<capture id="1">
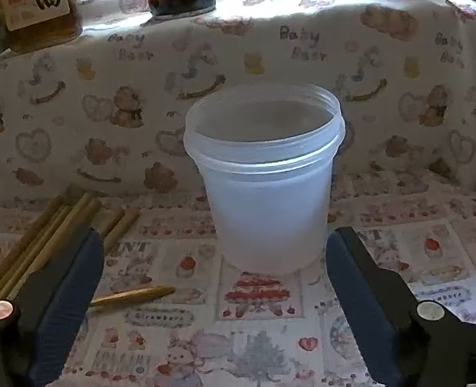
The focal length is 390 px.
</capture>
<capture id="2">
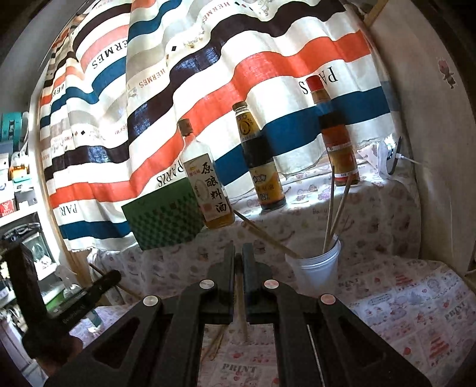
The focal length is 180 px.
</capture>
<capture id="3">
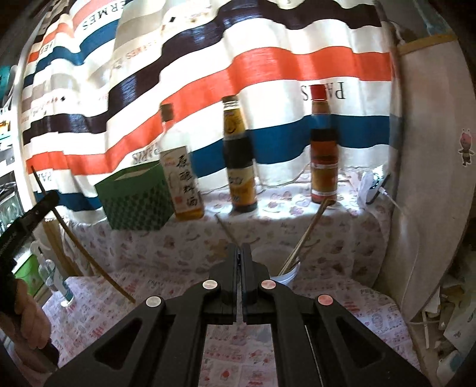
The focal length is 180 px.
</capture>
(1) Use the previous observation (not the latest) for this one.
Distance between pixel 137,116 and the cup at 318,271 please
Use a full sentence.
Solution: A straight line from pixel 137,116 to the cup at 318,271 would be 20.5 in long.
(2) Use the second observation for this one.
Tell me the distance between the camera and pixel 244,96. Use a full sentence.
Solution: In camera coordinates, pixel 244,96 has a depth of 13.5 in.
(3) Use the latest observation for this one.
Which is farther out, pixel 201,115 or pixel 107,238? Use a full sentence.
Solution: Ranking pixel 201,115 and pixel 107,238 by depth, the farther comes out as pixel 107,238.
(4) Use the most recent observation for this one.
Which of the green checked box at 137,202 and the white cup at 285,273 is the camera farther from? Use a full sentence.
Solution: Comparing the white cup at 285,273 and the green checked box at 137,202, the more distant object is the green checked box.
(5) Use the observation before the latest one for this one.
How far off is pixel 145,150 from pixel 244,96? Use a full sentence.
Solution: The segment joining pixel 244,96 and pixel 145,150 has a length of 11.3 in.
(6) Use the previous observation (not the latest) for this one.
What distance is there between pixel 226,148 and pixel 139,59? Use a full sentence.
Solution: The distance from pixel 226,148 to pixel 139,59 is 14.4 in.
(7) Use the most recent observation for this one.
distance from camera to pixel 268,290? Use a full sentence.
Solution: The depth of pixel 268,290 is 2.9 in.
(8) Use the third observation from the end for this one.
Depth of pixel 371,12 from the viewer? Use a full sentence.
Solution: From where the picture was taken, pixel 371,12 is about 10.1 in away.
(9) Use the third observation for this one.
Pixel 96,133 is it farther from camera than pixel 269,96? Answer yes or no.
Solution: Yes
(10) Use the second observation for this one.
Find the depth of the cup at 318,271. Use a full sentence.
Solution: From the lens, the cup at 318,271 is about 9.7 in away.
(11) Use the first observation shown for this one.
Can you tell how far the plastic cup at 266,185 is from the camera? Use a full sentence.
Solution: Measured from the camera, the plastic cup at 266,185 is 8.2 in away.
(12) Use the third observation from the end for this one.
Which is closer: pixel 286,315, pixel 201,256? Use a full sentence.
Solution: Checking pixel 286,315 against pixel 201,256, the one with less depth is pixel 286,315.
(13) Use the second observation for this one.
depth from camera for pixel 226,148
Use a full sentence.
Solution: From the lens, pixel 226,148 is about 15.9 in away.
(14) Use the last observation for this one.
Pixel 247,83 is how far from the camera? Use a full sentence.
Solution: Pixel 247,83 appears at a camera distance of 10.2 in.
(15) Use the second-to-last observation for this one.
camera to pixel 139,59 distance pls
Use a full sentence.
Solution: The photo places pixel 139,59 at a depth of 13.1 in.
